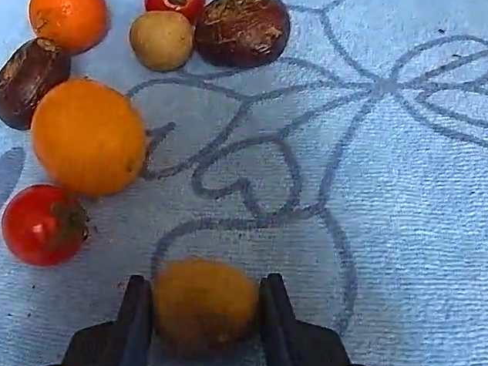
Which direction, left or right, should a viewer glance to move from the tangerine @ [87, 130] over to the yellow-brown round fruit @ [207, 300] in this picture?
Right

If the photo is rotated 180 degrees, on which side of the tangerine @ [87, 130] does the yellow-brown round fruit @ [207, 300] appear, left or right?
Left

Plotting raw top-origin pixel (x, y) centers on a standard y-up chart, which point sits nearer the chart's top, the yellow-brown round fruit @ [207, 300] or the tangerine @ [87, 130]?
The yellow-brown round fruit

